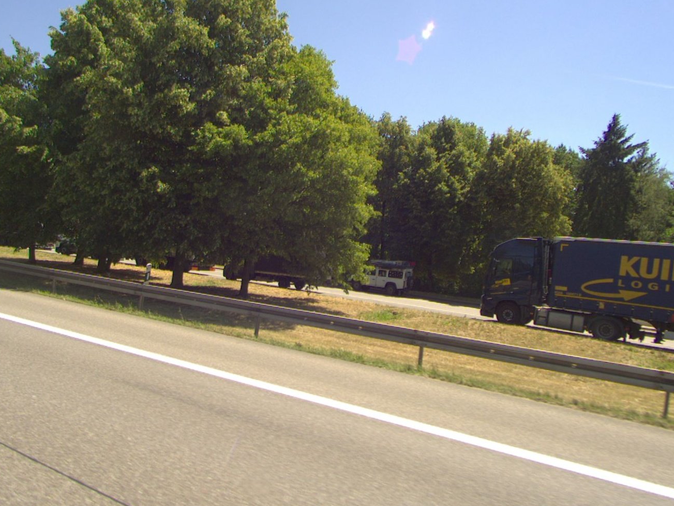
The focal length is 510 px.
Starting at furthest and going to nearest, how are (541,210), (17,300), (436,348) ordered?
(541,210)
(17,300)
(436,348)

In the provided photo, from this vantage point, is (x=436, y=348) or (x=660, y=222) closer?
(x=436, y=348)

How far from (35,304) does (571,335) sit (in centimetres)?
1852

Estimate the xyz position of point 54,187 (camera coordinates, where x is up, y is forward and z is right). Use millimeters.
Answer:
(2787, 21984, -12563)

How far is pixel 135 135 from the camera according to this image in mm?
19510

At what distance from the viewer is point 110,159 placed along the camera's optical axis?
18815 millimetres

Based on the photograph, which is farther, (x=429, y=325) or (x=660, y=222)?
(x=660, y=222)

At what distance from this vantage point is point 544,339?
1916 cm

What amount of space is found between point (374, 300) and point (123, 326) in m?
20.5

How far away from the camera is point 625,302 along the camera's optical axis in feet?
67.6

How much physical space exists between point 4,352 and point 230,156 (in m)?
14.6

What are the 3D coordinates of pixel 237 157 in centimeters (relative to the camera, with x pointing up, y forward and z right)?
(366, 2028, -400)

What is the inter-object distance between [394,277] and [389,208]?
7.43 m

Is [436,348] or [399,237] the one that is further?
[399,237]

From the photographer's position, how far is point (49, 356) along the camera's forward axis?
672cm

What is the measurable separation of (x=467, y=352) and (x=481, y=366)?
5291 mm

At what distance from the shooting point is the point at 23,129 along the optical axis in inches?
852

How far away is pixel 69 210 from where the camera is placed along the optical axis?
19.0 metres

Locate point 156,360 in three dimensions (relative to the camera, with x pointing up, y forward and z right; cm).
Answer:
(-155, 740, -270)

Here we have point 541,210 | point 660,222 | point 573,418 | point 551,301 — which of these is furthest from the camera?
point 660,222

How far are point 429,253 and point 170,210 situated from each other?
25.2 m

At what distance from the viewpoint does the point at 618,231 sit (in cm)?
6440

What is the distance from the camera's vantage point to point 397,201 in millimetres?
41648
